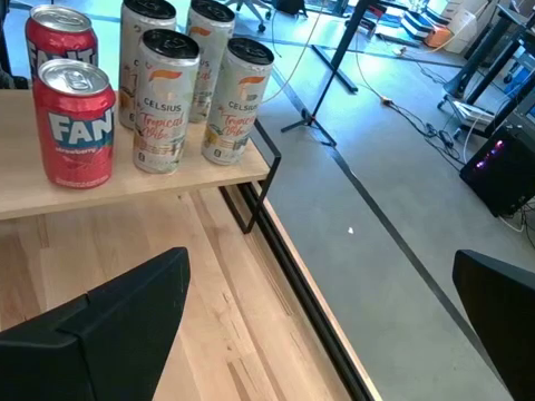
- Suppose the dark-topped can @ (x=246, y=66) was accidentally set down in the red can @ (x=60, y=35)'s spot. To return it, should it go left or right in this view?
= right
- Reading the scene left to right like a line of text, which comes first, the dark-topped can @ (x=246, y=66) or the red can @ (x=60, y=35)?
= the red can
